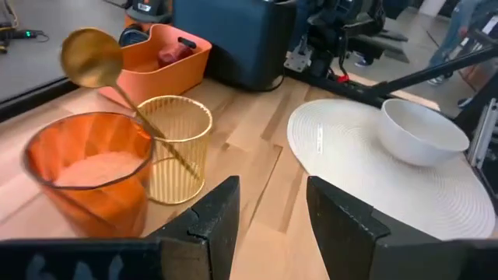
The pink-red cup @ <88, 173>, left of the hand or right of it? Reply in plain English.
Left!

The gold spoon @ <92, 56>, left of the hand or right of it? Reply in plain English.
Left!

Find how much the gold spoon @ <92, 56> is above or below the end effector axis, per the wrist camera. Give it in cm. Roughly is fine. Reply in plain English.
Looks like 5 cm up.

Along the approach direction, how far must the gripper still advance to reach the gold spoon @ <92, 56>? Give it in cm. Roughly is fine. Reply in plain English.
The gold spoon @ <92, 56>: 12 cm.

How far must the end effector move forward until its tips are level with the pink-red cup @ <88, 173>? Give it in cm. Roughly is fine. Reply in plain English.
10 cm ahead.

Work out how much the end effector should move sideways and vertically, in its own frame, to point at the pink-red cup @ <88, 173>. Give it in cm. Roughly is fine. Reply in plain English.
You'd move 15 cm left and 4 cm down.

